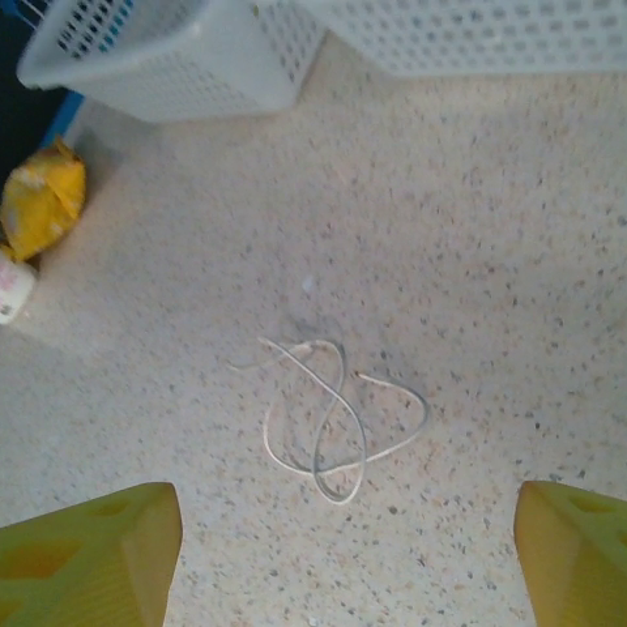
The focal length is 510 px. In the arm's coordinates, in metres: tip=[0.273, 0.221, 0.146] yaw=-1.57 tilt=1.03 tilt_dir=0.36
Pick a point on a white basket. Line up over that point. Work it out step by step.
White basket: pixel (158, 59)
Going straight down, the gripper lands at: (524, 544)
Error right in the image ≈ -0.137 m
Error up in the image ≈ 0.256 m
Image right, in the arm's axes = (cos(yaw), sin(yaw)) = (cos(-1.57), sin(-1.57)) = (0.001, -1.000)
Image up, in the arm's axes = (-sin(yaw), cos(yaw)) = (1.000, 0.001)
Move = error right * image right + error up * image up = -0.137 * (0.001, -1.000) + 0.256 * (1.000, 0.001) = (0.256, 0.137) m
Target = tip + move = (0.273, 0.221) + (0.256, 0.137) = (0.529, 0.358) m
Length of the move = sqrt(0.256^2 + 0.137^2) = 0.290 m
Lined up to begin with (within 0.02 m)? 0.290 >= 0.02, so no
